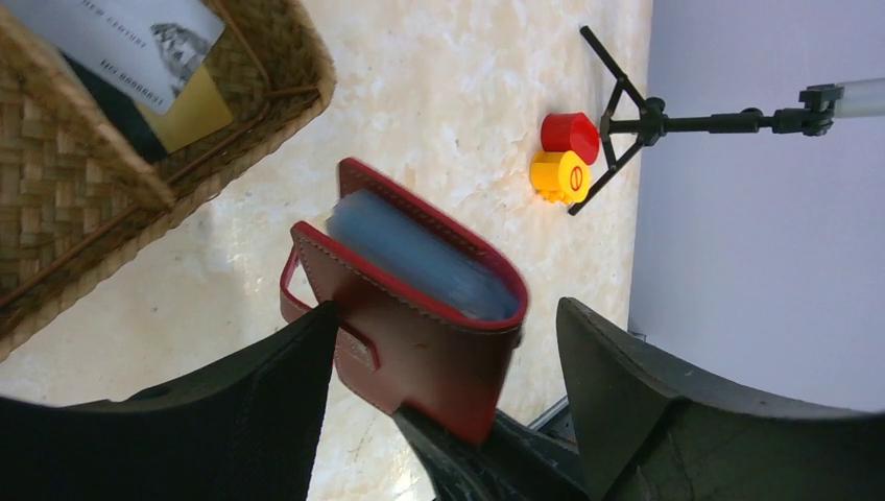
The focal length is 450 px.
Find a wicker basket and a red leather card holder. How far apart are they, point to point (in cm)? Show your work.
Wicker basket: at (64, 188), depth ≈ 18.1 cm
Red leather card holder: at (417, 325), depth ≈ 12.4 cm
Offset in the image plane ≈ 15.5 cm
Depth offset = 18.1 - 12.4 = 5.7 cm
Straight-line distance = √(offset in the image plane² + depth offset²) = √(15.5² + 5.7²) = 16.5 cm
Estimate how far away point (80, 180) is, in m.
0.184
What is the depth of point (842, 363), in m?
0.553
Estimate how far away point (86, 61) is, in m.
0.178
